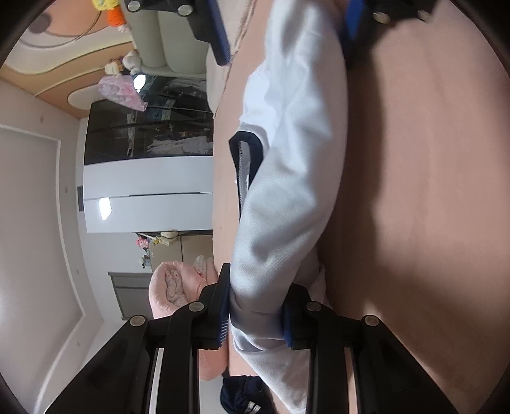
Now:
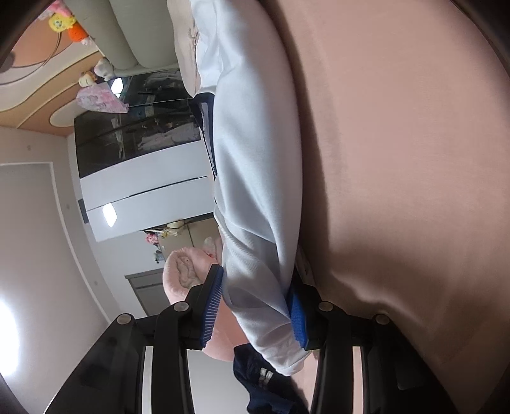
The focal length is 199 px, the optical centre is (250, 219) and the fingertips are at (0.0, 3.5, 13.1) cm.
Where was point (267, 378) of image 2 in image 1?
[254, 411]
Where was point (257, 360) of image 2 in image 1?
[246, 393]
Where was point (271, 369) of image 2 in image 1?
[259, 402]
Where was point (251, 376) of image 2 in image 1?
[238, 408]
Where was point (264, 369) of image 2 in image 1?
[252, 402]
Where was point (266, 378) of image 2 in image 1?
[253, 410]
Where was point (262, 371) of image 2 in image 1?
[250, 404]
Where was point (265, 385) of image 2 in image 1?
out of view
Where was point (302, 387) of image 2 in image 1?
out of view
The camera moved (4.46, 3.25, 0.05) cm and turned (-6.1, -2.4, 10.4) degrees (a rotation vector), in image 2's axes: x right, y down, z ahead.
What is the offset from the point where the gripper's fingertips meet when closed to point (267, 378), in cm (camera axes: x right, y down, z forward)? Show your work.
Same point in image 1: (254, 411)
Lens distortion: too large to triangulate
Depth ≈ 24.0 cm
Right of the camera ≈ 2.7 cm
Down from the camera ≈ 25.1 cm
Offset = (right, down, depth) - fingertips = (2.7, 25.1, 24.0) - (0.0, 3.5, 13.1) = (2.7, 21.6, 10.9) cm
Between the fingers? no
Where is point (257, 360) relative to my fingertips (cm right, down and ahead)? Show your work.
Same point in image 1: (246, 393)
Lens distortion: too large to triangulate
Depth ≈ 27.4 cm
Right of the camera ≈ 1.2 cm
Down from the camera ≈ 23.6 cm
Offset = (right, down, depth) - fingertips = (1.2, 23.6, 27.4) - (0.0, 3.5, 13.1) = (1.2, 20.1, 14.3) cm
Between the fingers? no
